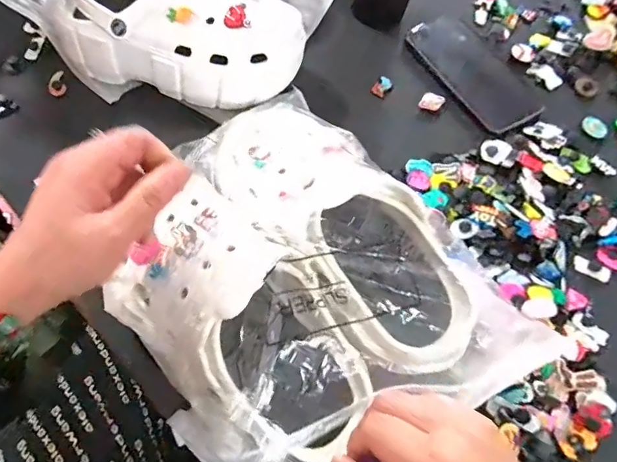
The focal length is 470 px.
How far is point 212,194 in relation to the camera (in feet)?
1.193

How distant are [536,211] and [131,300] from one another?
37.4cm

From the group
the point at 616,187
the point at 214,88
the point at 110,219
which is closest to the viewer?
the point at 110,219

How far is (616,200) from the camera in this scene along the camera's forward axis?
50.4cm

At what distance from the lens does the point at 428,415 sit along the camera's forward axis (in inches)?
10.72

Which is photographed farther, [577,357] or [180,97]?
[180,97]

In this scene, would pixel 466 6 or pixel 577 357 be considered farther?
pixel 466 6

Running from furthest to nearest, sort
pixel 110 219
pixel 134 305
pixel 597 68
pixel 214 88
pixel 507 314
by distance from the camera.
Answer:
1. pixel 597 68
2. pixel 214 88
3. pixel 507 314
4. pixel 134 305
5. pixel 110 219

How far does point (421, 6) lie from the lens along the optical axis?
0.584m

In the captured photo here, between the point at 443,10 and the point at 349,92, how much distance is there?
0.585ft

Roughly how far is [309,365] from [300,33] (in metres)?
0.333

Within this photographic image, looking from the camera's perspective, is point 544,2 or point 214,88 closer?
point 214,88

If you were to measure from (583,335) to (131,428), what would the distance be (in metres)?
0.464

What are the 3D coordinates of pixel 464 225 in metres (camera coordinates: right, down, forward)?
(0.141, -0.006, 0.462)

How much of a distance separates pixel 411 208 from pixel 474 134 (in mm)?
186

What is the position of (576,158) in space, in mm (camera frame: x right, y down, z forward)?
(271, -77, 522)

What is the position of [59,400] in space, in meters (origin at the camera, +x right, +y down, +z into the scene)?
(-0.285, 0.192, 0.515)

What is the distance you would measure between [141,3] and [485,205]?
37.0 cm

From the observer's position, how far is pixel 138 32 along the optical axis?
1.380ft

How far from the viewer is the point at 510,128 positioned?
0.524 meters

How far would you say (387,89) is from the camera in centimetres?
53.3

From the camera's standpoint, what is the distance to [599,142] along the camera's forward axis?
1.768 feet

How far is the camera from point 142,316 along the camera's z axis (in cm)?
34.3
